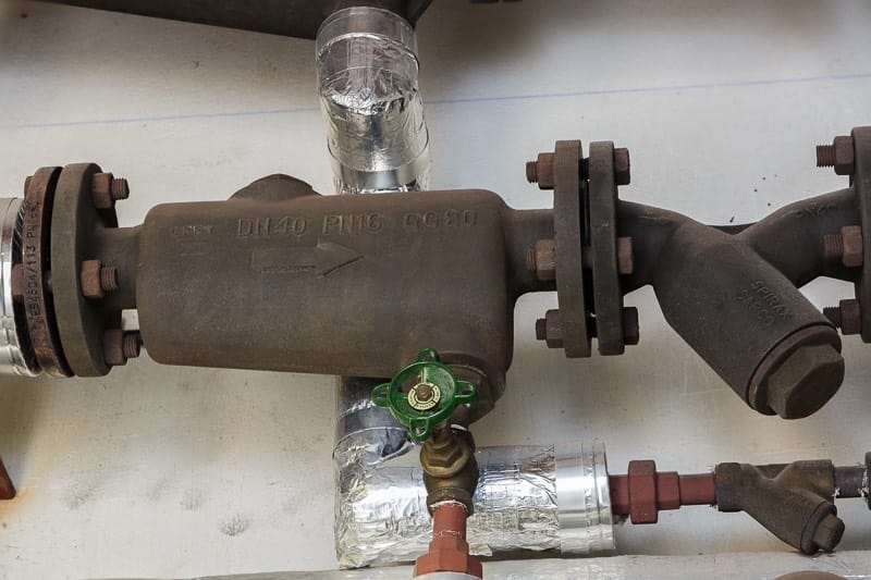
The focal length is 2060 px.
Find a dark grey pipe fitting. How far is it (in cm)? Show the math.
Pixel: (737, 311)
Edge pixels: (622, 202), (829, 398)
Size in the image = √((829 - 622)² + (398 - 202)²) = 285 px
Physical size ≈ 19.7 cm
Depth = focal length · physical size / size in the image = 2060 · 19.7 / 285 = 142.4 cm
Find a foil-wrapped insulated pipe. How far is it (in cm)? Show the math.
Pixel: (501, 502)
Edge pixels: (338, 504), (610, 500)
Size in the image = √((610 - 338)² + (504 - 500)²) = 272 px
Physical size ≈ 19.4 cm
Depth = focal length · physical size / size in the image = 2060 · 19.4 / 272 = 146.9 cm
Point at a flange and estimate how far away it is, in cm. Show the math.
Pixel: (571, 247)
Edge pixels: (566, 143), (575, 356)
Size in the image = √((575 - 566)² + (356 - 143)²) = 213 px
Physical size ≈ 15.1 cm
Depth = focal length · physical size / size in the image = 2060 · 15.1 / 213 = 146.0 cm
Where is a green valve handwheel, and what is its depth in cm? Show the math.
Pixel: (424, 394)
Edge pixels: (379, 406), (471, 383)
Size in the image = √((471 - 379)² + (406 - 383)²) = 95 px
Physical size ≈ 6.3 cm
Depth = focal length · physical size / size in the image = 2060 · 6.3 / 95 = 136.6 cm
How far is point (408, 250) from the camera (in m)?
1.465
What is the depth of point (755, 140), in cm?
174.5
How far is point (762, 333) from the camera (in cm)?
139.8
